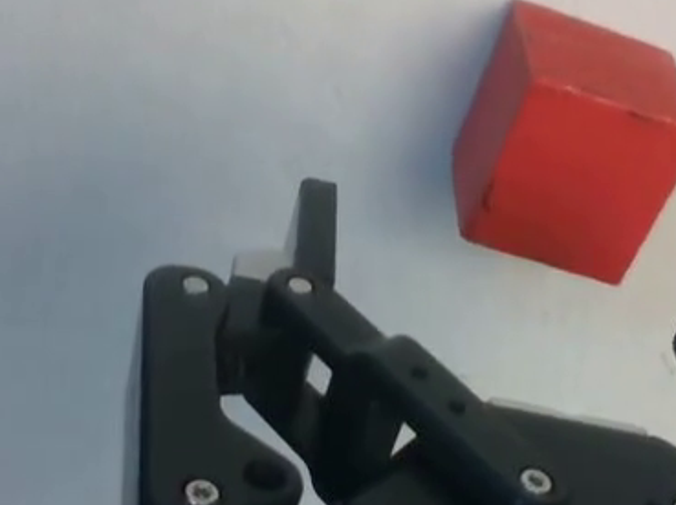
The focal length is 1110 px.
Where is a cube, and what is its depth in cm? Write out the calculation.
Position in the image: (577, 139)
Edge pixels: (531, 259), (620, 34)
Apparent size = √((620 - 531)² + (259 - 34)²) = 242 px
True size ≈ 6.8 cm
Distance from the camera = focal length · true size / apparent size = 1110 · 6.8 / 242 = 31.2 cm
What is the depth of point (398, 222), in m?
0.361
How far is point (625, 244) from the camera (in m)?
0.306
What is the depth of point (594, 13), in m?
0.316
